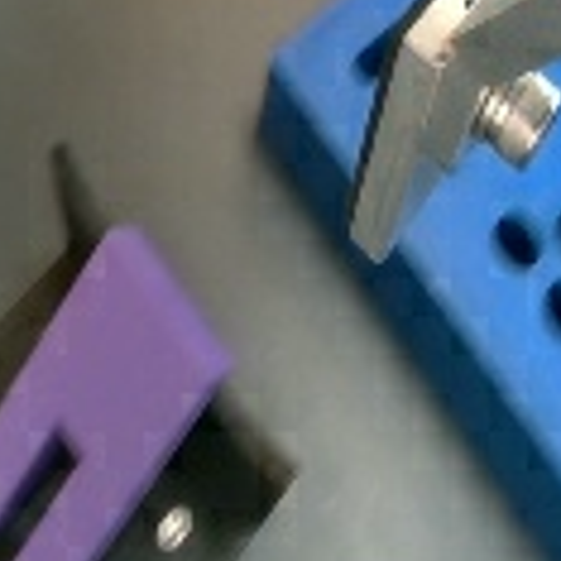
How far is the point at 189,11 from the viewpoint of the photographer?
1.234ft

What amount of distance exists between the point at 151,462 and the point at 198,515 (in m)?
0.060

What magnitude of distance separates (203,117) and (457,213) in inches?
4.89

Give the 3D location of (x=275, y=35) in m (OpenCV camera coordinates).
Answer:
(-0.002, -0.094, 0.380)

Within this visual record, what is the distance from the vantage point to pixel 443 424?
13.31 inches

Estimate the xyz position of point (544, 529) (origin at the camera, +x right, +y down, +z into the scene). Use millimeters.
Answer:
(100, 71, 317)

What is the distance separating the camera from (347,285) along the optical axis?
0.349 metres

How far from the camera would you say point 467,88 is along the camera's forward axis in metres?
0.110

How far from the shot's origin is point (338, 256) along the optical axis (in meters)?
0.351

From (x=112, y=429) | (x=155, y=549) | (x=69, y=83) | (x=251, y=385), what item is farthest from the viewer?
(x=69, y=83)

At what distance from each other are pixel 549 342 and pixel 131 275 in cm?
15.9

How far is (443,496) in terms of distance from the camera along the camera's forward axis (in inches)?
12.98

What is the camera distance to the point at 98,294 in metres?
0.251

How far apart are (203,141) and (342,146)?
0.078 metres

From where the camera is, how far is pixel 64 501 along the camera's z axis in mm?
259

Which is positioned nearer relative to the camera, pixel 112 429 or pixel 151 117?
pixel 112 429

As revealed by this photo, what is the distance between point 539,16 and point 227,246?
0.835ft

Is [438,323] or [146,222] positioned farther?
[146,222]

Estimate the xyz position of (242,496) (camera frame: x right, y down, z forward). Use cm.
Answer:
(-1.6, 6.2, 29.8)

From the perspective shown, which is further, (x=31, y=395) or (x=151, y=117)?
(x=151, y=117)

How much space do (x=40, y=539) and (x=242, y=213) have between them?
143 millimetres

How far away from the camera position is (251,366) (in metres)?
0.331

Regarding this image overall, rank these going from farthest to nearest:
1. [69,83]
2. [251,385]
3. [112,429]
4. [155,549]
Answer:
[69,83]
[251,385]
[155,549]
[112,429]
